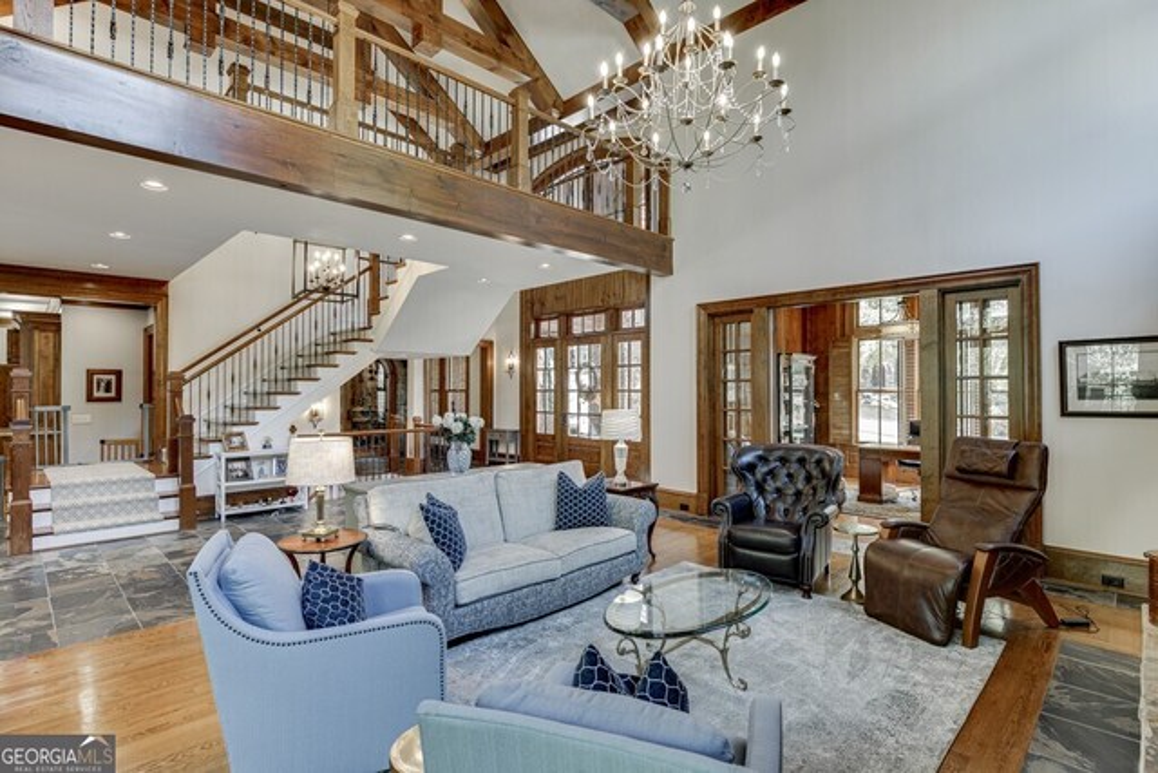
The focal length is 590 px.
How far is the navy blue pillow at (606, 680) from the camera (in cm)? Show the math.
Opposite edges: (575, 665), (688, 691)
Physical size ≈ 26.3 cm
Size in the image = √((688 − 575)² + (691 − 665)²) = 116 px
Distance from the camera = focal length × physical size ÷ size in the image = 590 × 26.3 ÷ 116 = 133.8 cm
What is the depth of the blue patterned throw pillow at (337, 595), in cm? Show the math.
Opposite edges: (316, 561), (316, 629)
Physical size ≈ 24.7 cm
Size in the image = 629 − 561 = 68 px
Distance from the camera = focal length × physical size ÷ size in the image = 590 × 24.7 ÷ 68 = 214.3 cm
